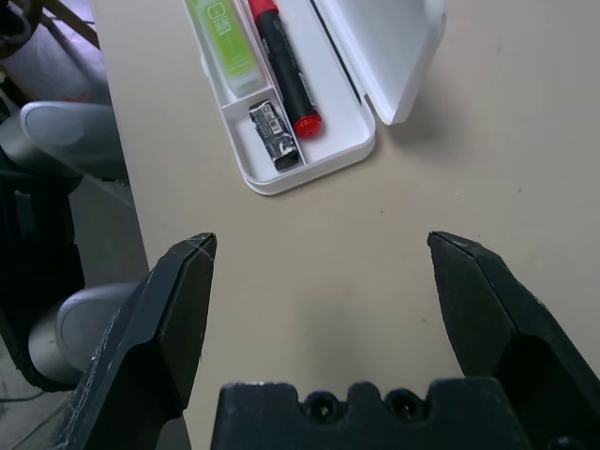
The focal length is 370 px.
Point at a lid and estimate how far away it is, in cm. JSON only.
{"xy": [390, 37], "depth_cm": 19.7}
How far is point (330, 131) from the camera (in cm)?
23.1
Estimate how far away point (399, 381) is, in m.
0.192
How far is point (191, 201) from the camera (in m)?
0.240
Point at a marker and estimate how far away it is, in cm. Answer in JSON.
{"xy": [298, 103], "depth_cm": 22.7}
